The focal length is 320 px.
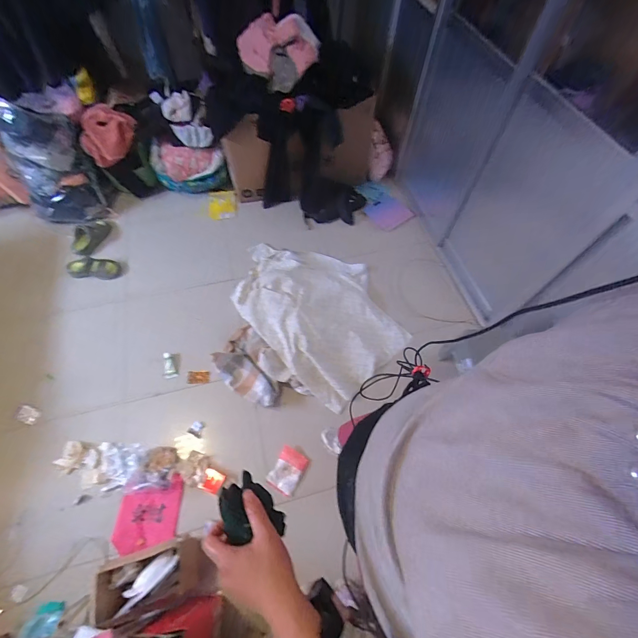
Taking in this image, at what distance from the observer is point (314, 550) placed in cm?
127.9

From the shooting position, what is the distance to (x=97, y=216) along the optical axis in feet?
6.82

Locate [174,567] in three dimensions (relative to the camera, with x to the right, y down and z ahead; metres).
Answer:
(-0.491, 0.841, 1.093)

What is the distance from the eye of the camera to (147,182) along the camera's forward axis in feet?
7.06

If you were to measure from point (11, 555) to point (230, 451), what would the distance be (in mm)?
882

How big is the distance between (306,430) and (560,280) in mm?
1220

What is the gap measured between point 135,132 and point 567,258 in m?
2.35

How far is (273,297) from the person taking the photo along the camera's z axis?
1.70 m

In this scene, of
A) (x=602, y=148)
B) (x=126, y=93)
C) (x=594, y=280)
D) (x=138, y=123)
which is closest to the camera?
(x=602, y=148)

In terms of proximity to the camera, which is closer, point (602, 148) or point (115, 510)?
point (602, 148)

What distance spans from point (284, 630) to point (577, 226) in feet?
5.24

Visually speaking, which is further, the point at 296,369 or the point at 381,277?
the point at 381,277

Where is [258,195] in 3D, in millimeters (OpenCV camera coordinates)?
(-422, -860, 2242)

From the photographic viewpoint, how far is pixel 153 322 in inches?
73.78

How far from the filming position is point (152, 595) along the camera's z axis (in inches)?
41.29

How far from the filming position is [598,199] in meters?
1.18

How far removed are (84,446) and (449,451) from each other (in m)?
1.72

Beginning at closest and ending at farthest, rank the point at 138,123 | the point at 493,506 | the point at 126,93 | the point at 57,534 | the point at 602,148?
the point at 493,506 < the point at 602,148 < the point at 57,534 < the point at 138,123 < the point at 126,93

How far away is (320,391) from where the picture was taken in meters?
1.55

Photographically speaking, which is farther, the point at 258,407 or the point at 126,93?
the point at 126,93

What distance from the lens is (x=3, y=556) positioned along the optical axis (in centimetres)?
125.3

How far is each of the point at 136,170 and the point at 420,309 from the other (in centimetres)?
199.1

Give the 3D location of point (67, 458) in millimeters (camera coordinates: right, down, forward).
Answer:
(-1076, 593, 1377)
